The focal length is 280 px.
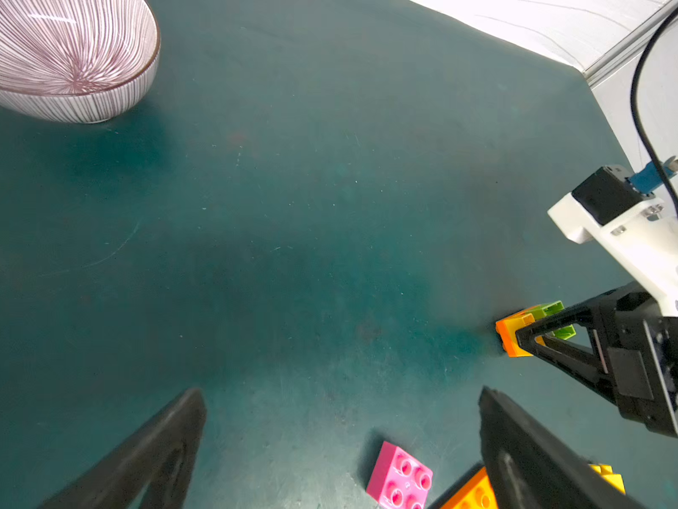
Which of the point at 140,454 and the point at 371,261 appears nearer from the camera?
the point at 140,454

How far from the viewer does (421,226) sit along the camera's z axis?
28.3 centimetres

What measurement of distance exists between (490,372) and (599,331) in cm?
9.2

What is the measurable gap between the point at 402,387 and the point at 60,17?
0.35 m

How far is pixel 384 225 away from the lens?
267mm

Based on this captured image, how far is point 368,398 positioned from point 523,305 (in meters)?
0.20

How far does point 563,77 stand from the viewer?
0.54 m

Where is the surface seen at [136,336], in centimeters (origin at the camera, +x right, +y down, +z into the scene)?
(-12.2, 4.6, 17.4)

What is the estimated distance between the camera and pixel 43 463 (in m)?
0.14

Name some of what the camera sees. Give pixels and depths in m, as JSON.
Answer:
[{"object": "striped bowl", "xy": [52, 57], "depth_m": 0.199}, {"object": "magenta brick", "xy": [399, 478], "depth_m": 0.185}]

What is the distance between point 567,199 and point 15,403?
0.34 meters

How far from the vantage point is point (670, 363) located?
164 millimetres

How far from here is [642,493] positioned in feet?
0.90

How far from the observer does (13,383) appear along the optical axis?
0.492 ft

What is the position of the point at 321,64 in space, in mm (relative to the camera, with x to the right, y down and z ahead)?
(-19, -194, 306)

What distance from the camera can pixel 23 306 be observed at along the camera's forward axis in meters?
0.16

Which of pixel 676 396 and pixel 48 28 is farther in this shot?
pixel 48 28

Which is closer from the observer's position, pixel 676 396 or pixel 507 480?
pixel 507 480
